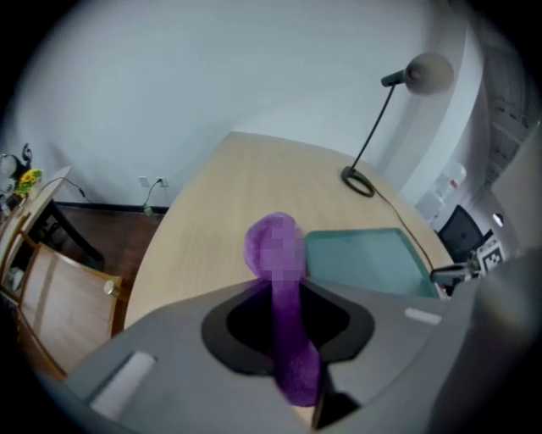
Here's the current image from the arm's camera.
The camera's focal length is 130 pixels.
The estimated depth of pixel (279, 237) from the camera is 11.2 centimeters.
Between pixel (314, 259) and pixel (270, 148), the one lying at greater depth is pixel (270, 148).
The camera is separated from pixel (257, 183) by 31.1 centimeters.
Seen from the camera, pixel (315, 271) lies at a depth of 18.1 centimeters.
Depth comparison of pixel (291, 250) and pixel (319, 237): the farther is pixel (319, 237).
